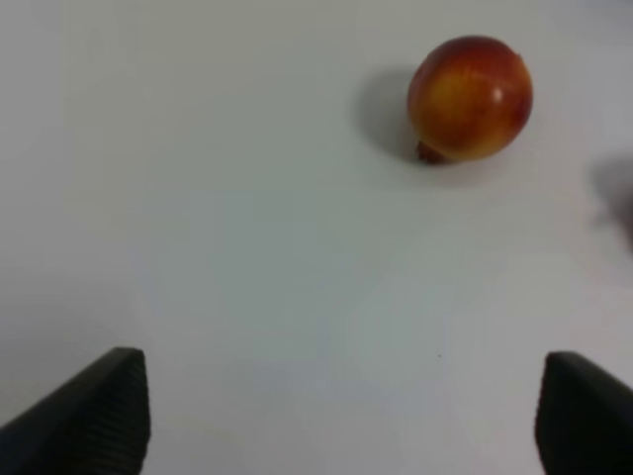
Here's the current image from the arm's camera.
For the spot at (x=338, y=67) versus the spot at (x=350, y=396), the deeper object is the spot at (x=338, y=67).
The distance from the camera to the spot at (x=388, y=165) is 16 inches.
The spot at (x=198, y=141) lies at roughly 16 inches from the camera.
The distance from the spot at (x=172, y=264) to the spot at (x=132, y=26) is 7 inches.
